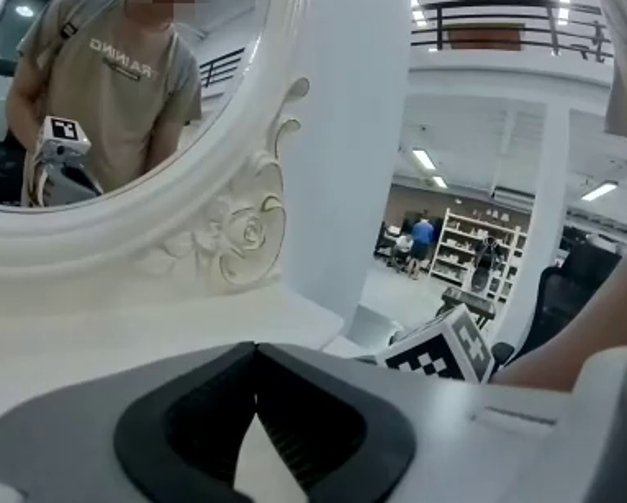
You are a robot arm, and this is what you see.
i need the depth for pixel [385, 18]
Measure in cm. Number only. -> 53
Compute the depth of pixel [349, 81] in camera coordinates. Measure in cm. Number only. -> 46
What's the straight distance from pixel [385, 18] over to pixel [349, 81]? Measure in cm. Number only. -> 34
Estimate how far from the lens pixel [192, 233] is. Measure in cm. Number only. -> 26
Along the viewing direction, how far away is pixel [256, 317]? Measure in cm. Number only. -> 31
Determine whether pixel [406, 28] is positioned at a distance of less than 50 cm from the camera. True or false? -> False.
